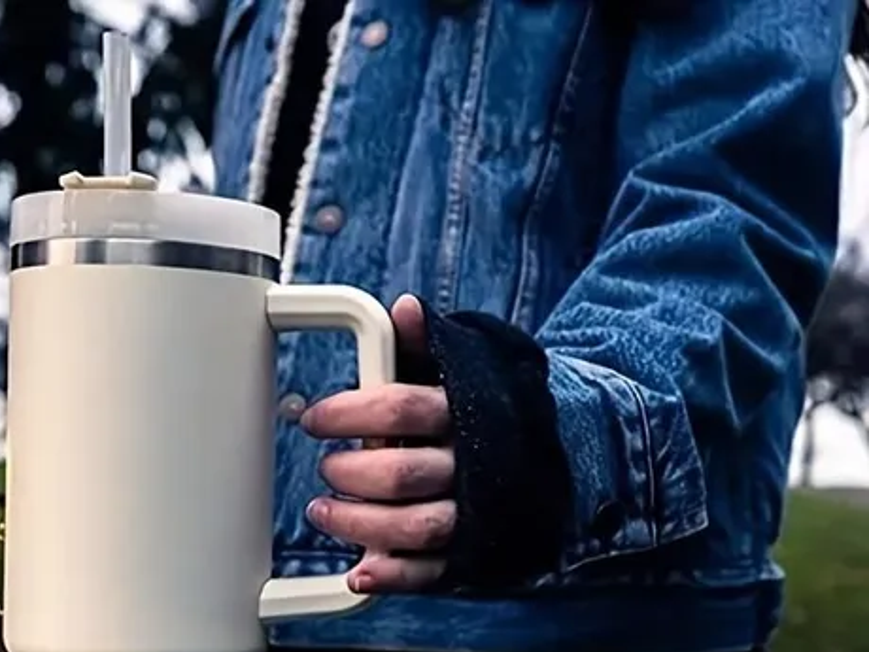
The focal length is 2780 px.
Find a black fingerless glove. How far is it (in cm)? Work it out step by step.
Location: (501, 454)
Edge pixels: (482, 314), (516, 586)
Apparent span = sqrt((516 - 482)**2 + (586 - 314)**2) = 274 px
Real span ~ 9.7 cm
Depth = focal length * real span / apparent span = 2780 * 9.7 / 274 = 98.4 cm
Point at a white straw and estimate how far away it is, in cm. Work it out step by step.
Location: (118, 102)
Edge pixels: (116, 34), (118, 174)
Apparent span = sqrt((118 - 116)**2 + (174 - 34)**2) = 140 px
Real span ~ 5.3 cm
Depth = focal length * real span / apparent span = 2780 * 5.3 / 140 = 105.2 cm
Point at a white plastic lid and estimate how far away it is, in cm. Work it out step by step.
Location: (142, 216)
Edge pixels: (14, 206), (280, 225)
Apparent span = sqrt((280 - 14)**2 + (225 - 206)**2) = 267 px
Real span ~ 9.8 cm
Depth = focal length * real span / apparent span = 2780 * 9.8 / 267 = 102.0 cm
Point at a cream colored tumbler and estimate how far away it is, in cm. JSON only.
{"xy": [146, 531], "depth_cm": 102.9}
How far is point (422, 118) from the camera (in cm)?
122.1
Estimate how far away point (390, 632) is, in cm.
120.5
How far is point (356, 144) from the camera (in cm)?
123.8
